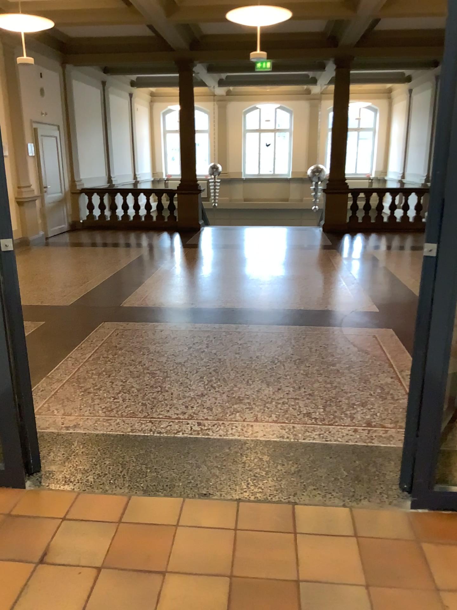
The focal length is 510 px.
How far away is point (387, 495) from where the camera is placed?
2.35 m

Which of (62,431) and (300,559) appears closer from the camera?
(300,559)

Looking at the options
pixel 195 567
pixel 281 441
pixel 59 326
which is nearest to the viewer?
pixel 195 567

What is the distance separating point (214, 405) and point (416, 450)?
1.36 m

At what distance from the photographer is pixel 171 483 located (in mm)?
2436

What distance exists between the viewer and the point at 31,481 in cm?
243

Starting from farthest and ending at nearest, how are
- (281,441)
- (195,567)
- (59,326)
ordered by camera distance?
(59,326) > (281,441) > (195,567)

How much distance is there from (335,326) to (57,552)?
3205 mm

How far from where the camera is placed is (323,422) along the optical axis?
3004 mm

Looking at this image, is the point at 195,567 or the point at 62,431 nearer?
the point at 195,567

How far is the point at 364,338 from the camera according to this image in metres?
4.34

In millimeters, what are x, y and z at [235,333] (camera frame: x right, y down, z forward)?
(73, 315, 4508)

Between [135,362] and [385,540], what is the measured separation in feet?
7.63

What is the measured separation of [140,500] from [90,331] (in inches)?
96.9

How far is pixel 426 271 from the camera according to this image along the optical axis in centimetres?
209

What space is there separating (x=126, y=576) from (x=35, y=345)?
8.97ft

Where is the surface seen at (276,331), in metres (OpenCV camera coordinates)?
(0.44, 0.30, 4.55)

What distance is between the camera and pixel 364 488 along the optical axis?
239 cm

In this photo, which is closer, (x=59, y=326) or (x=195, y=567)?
(x=195, y=567)

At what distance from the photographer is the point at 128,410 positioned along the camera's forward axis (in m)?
3.16

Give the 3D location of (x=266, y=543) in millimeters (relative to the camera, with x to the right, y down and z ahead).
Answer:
(158, 992, 2047)

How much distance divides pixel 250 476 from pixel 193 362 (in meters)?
1.51

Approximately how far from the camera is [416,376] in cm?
218
